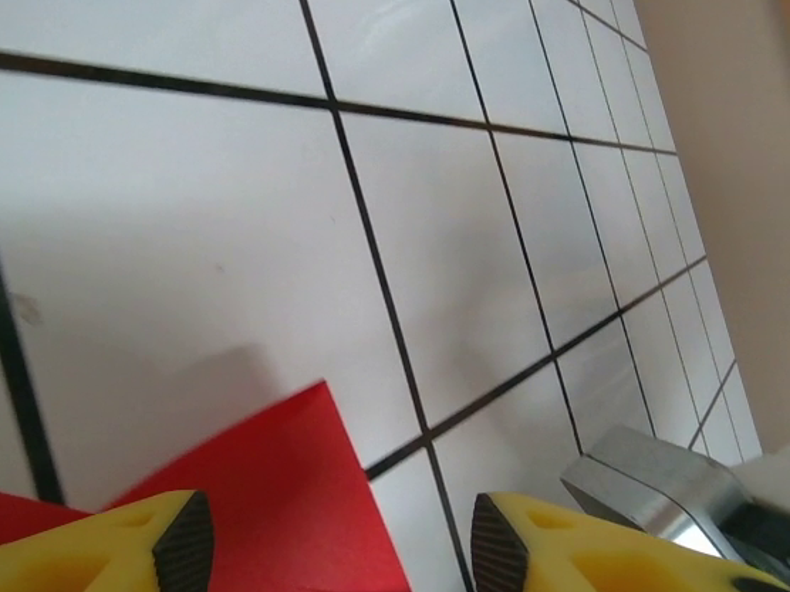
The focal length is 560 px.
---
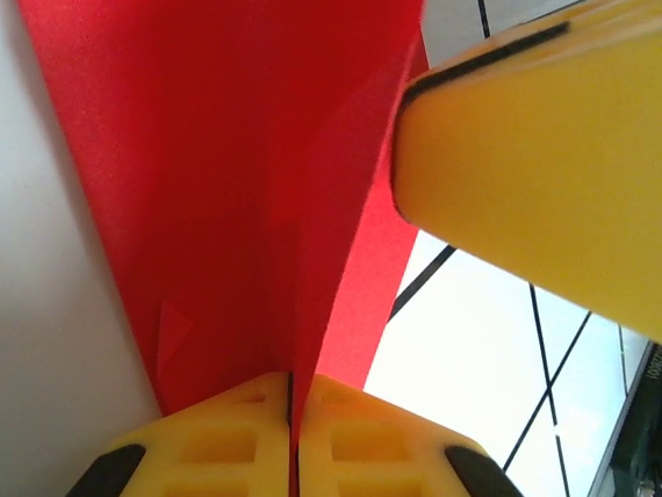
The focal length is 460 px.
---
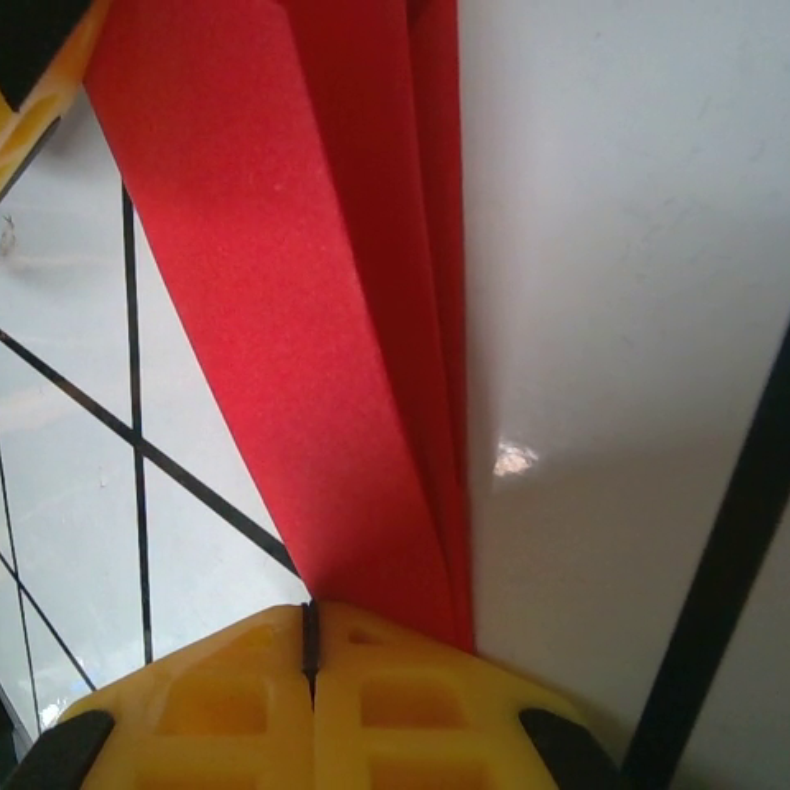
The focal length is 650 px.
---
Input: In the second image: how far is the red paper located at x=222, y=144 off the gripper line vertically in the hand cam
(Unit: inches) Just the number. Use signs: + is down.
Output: -1.9
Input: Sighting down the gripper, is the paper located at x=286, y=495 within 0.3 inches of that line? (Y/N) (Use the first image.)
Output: N
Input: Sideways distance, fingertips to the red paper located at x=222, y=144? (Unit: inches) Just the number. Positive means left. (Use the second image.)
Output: 0.5
